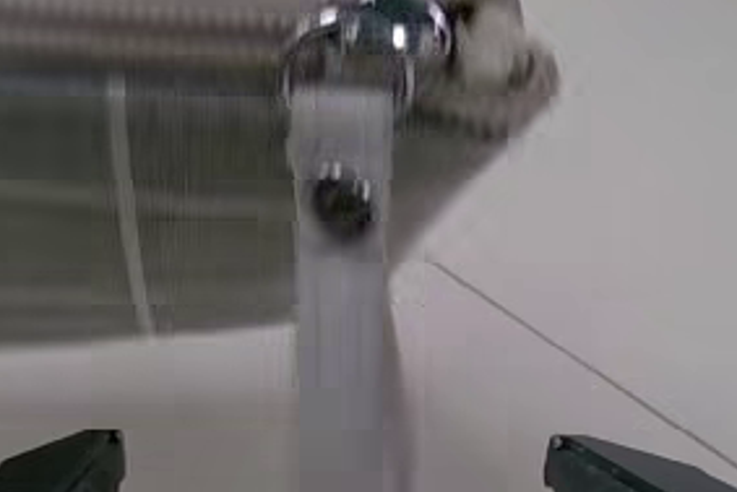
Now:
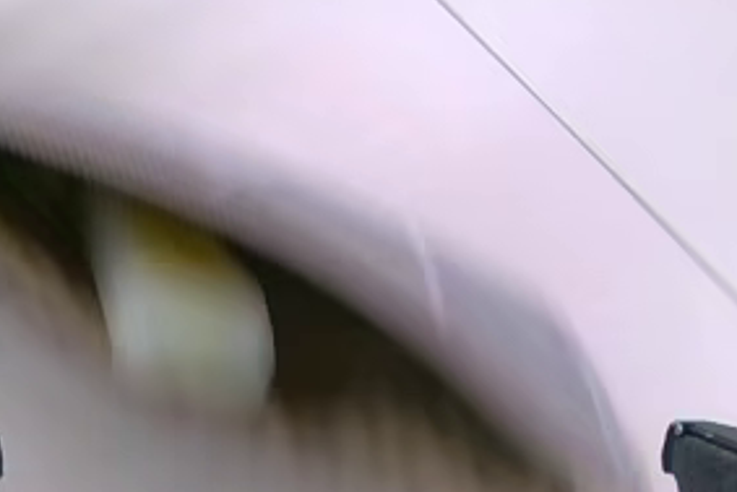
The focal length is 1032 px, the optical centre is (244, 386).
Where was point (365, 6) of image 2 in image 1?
hidden
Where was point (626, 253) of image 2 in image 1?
out of view
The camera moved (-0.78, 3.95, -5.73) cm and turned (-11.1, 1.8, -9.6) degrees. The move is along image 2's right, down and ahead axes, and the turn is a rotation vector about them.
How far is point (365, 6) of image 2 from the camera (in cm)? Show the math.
Same point in image 1: hidden, so can't triangulate
Estimated depth ~ 32.8 cm
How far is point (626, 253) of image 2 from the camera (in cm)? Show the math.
Same point in image 1: out of view, so can't triangulate
Estimated depth ~ 29.1 cm
